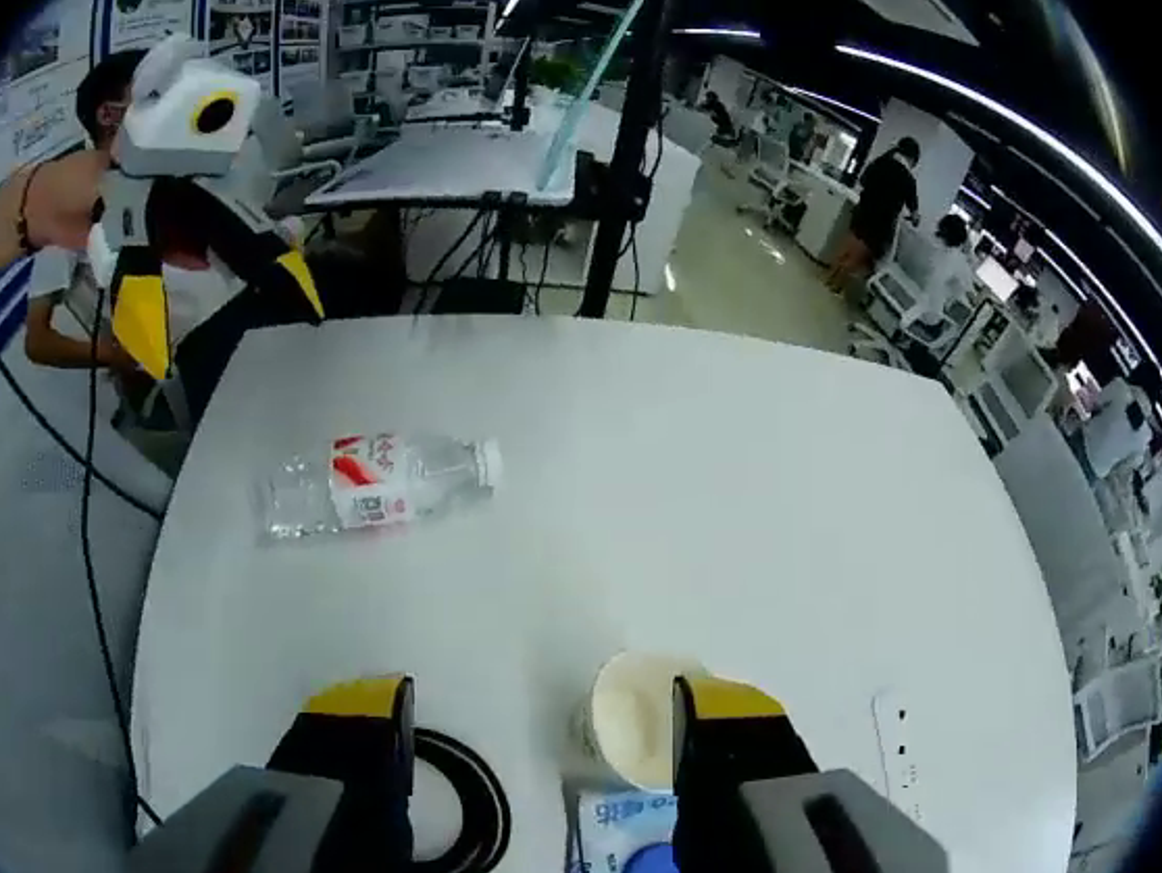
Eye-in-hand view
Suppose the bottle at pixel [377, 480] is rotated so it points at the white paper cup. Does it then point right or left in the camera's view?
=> Right.
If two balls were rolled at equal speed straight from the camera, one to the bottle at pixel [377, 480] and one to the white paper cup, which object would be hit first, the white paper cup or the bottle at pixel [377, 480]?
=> The white paper cup.
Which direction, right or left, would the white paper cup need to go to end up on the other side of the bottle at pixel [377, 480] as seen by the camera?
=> Left.
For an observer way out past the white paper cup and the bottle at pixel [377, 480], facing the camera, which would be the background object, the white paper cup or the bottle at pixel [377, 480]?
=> The white paper cup.
